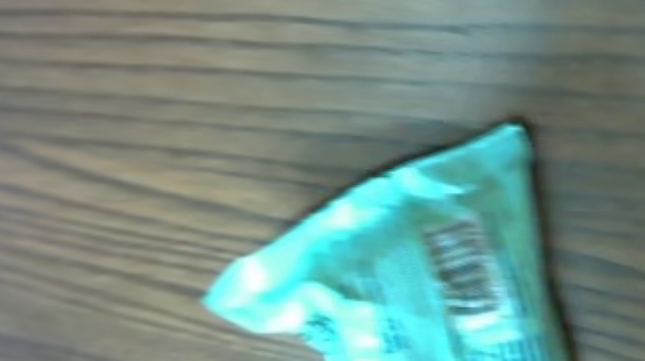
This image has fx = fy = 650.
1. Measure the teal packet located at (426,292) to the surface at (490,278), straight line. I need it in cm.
1.7
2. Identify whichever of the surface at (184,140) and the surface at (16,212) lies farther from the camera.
surface at (16,212)
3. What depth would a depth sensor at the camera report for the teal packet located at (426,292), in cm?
16.9
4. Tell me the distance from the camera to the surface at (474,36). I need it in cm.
15.3
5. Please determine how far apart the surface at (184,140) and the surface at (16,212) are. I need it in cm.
6.7
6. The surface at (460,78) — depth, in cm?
15.7
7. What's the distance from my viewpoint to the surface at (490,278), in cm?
16.3
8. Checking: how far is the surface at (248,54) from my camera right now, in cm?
17.6
